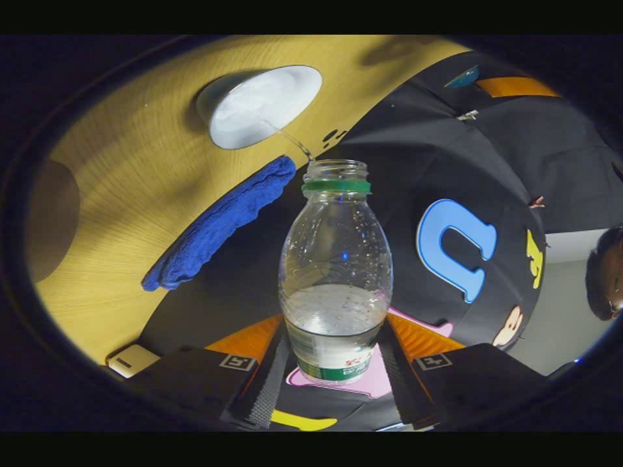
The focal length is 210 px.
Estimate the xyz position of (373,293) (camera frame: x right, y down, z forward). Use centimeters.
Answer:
(3.1, 3.5, 9.7)

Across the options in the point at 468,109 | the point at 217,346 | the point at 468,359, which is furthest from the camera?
the point at 468,109

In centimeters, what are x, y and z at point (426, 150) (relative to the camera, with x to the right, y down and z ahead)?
(31.6, -27.2, 47.3)

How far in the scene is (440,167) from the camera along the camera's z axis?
479 millimetres

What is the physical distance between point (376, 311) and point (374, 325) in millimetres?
11

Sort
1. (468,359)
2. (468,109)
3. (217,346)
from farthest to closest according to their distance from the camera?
(468,109), (217,346), (468,359)

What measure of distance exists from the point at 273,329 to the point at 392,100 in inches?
25.58

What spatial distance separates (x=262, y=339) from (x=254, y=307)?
0.371 m

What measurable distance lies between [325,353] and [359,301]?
0.045m

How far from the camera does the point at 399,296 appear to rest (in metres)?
0.462

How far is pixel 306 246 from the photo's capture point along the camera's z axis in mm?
101

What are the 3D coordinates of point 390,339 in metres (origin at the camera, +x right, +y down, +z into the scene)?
(0.043, 0.068, 0.097)

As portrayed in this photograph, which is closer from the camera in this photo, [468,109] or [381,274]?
[381,274]

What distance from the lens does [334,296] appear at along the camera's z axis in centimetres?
9.7

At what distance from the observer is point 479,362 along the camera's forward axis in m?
0.049

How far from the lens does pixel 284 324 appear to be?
0.423 ft

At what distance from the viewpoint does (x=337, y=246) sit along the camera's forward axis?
96mm

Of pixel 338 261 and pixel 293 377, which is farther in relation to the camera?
pixel 293 377

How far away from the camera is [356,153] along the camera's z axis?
1.703 feet

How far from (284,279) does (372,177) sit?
499mm

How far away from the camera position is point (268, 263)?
463 mm

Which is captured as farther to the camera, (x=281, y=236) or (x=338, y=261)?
(x=281, y=236)

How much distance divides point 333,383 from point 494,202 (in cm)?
71.3
